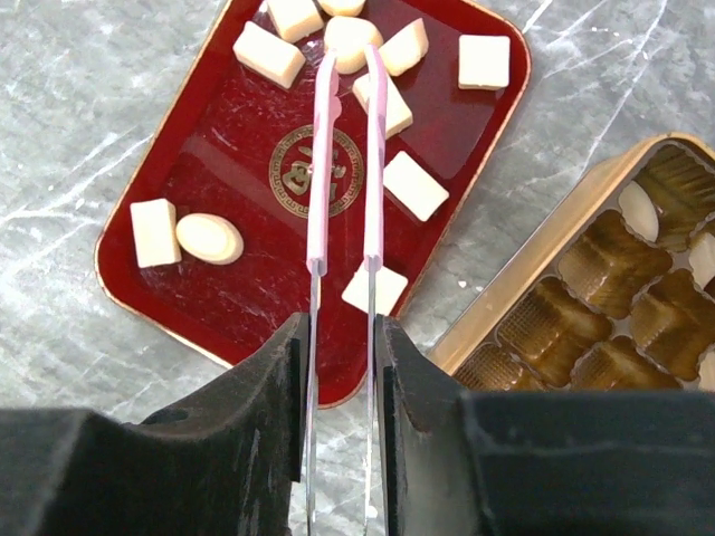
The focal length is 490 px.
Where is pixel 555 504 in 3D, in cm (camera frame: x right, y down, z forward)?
(1.2, 1.5, 3.0)

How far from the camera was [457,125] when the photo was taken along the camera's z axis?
10.98 inches

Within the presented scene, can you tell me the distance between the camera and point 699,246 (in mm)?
253

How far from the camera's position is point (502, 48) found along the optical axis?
0.262 meters

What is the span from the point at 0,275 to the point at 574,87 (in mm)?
361

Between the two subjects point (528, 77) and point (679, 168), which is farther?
point (528, 77)

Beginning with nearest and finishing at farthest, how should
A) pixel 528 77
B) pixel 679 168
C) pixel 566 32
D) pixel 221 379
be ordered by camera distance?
pixel 221 379
pixel 679 168
pixel 528 77
pixel 566 32

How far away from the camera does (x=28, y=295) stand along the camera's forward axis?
0.294 meters

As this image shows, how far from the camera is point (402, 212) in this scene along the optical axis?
281 mm

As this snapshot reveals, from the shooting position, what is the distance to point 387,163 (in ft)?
0.917

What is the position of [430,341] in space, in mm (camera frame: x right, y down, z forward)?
(43, 43, 285)

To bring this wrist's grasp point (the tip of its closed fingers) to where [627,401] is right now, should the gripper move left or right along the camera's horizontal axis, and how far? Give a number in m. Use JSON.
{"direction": "right", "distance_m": 0.023}

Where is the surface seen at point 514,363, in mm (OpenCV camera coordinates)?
(77, 47, 236)

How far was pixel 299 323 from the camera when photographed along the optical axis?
13.7 cm

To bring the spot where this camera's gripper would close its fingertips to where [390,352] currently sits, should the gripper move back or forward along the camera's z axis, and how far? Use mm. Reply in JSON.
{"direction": "back", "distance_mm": 42}

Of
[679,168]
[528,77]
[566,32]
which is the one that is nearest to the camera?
[679,168]

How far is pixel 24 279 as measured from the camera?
294mm

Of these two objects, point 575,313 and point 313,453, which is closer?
point 575,313

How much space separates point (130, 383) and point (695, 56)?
0.386 meters

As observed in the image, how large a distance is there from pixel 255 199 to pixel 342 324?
0.089 meters

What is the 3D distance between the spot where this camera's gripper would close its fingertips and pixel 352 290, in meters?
0.117

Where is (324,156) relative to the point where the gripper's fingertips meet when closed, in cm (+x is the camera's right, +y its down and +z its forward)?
(-0.8, -5.6, 1.8)

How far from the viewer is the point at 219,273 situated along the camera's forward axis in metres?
0.287

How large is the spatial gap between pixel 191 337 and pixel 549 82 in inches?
9.95

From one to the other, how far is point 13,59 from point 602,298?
37.2cm

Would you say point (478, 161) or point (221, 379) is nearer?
point (221, 379)

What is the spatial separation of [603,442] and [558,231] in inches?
8.88
